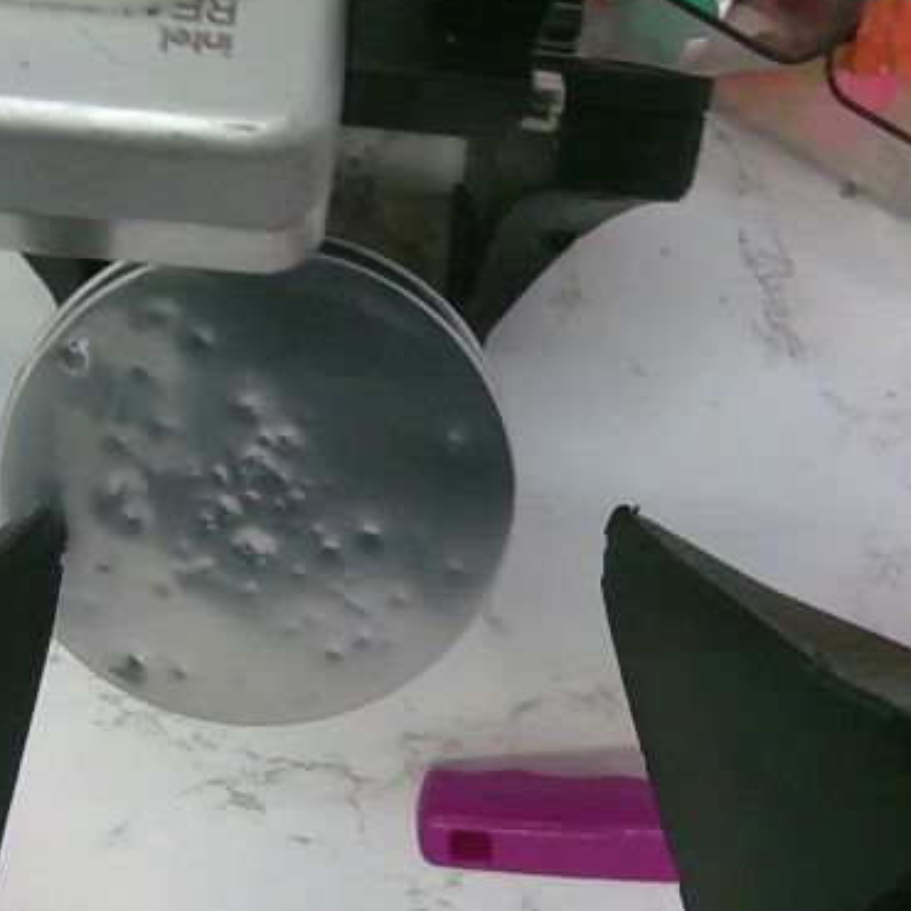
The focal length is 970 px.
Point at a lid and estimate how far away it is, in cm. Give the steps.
Location: (272, 454)
Opposite edges: (61, 511), (511, 461)
Size in the image = √((511 − 61)² + (511 − 461)²) = 453 px
Real size ≈ 7.3 cm
Distance = focal length × real size ÷ size in the image = 970 × 7.3 ÷ 453 = 15.6 cm
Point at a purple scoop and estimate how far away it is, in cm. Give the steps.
Location: (496, 821)
Opposite edges: (544, 873), (551, 777)
Size in the image = √((551 − 544)² + (873 − 777)²) = 96 px
Real size ≈ 2.6 cm
Distance = focal length × real size ÷ size in the image = 970 × 2.6 ÷ 96 = 26.3 cm
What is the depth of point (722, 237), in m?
0.250
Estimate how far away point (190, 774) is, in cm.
28.5
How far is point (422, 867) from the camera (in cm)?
29.8
